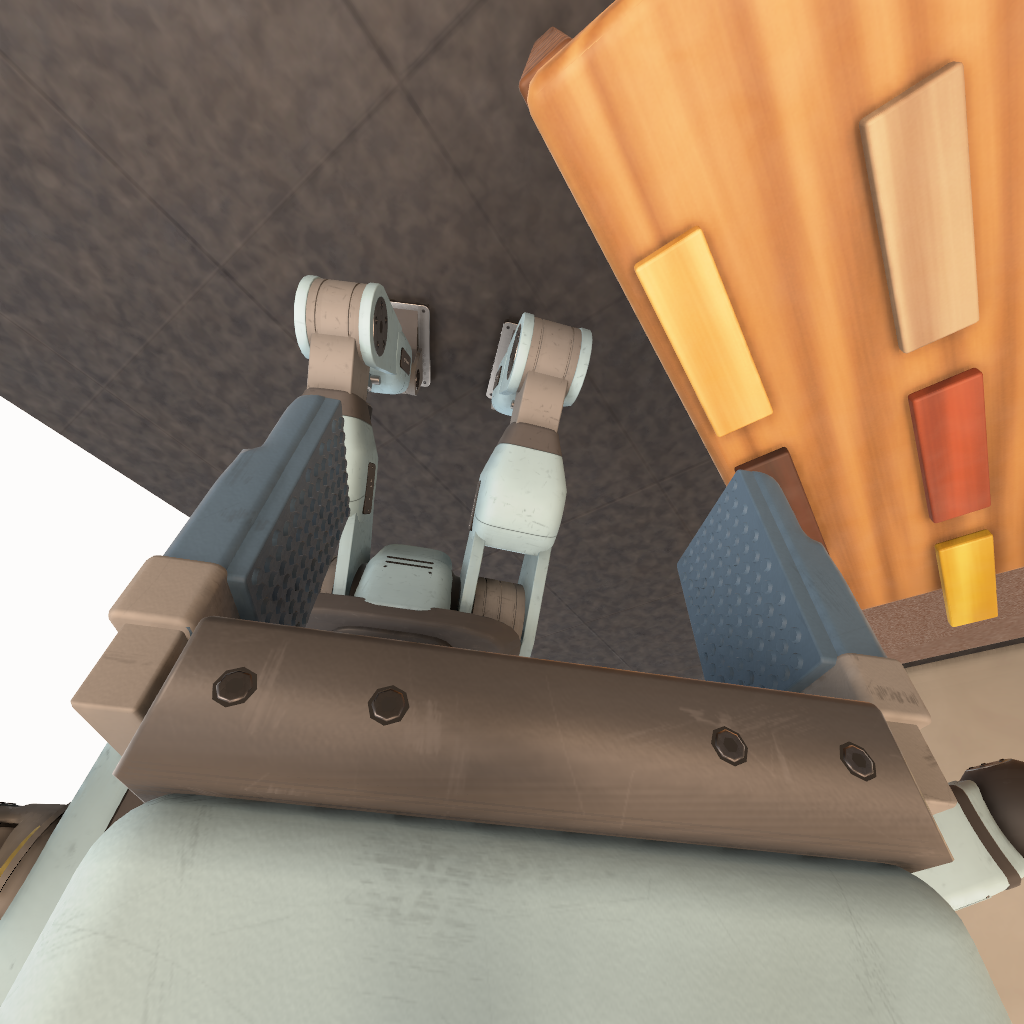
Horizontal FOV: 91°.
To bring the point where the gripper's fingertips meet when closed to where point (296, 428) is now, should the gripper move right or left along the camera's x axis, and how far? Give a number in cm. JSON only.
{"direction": "left", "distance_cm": 4.9}

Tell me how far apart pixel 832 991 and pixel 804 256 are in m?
0.432

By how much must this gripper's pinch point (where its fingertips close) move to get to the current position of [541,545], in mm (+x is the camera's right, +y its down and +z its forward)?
(42, 58, 662)

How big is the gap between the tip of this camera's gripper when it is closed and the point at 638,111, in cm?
31.1

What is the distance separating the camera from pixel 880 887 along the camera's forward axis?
5.6 cm

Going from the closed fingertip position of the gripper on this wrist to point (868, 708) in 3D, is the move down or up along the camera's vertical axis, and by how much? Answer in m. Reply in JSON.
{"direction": "down", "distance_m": 0.033}

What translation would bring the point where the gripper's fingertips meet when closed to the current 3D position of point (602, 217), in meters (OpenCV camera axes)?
(0.059, -0.202, 0.222)

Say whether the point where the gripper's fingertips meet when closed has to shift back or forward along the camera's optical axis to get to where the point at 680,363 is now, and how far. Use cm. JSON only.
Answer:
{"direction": "forward", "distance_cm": 29.5}

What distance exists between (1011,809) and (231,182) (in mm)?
1603

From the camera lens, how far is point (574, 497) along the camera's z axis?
169.1 centimetres

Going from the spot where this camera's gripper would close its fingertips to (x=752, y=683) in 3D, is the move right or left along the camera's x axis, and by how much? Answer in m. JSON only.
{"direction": "right", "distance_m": 0.045}

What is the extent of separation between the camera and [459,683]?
6.3 centimetres

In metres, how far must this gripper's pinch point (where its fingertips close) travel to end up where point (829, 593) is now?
0.069

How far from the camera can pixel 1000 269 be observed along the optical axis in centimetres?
36.4

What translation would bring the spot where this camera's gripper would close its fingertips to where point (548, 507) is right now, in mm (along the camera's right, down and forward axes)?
(51, -2, 639)

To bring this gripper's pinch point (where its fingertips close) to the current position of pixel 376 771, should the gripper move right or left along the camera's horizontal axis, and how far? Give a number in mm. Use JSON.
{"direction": "left", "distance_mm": 20}

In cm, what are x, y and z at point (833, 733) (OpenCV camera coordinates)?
(4.3, 3.0, 6.8)

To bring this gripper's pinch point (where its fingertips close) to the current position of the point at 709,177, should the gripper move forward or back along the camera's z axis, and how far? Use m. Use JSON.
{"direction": "forward", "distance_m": 0.202}

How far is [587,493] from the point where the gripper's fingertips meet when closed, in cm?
156.6

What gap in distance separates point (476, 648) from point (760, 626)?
0.644 m
